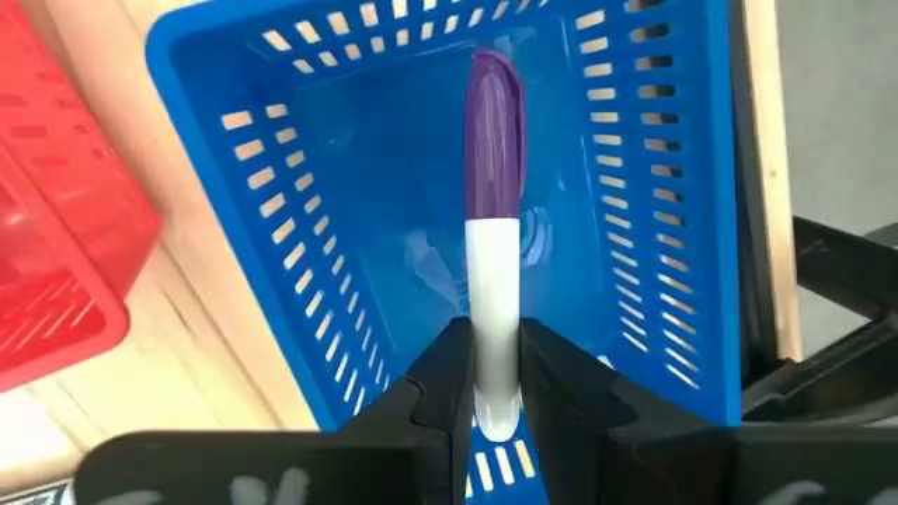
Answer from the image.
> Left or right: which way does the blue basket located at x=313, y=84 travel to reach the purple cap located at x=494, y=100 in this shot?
right
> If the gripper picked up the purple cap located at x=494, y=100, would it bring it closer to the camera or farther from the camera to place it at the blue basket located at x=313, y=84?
farther
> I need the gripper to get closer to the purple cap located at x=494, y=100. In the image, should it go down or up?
up
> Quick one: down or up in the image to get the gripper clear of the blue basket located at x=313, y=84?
down
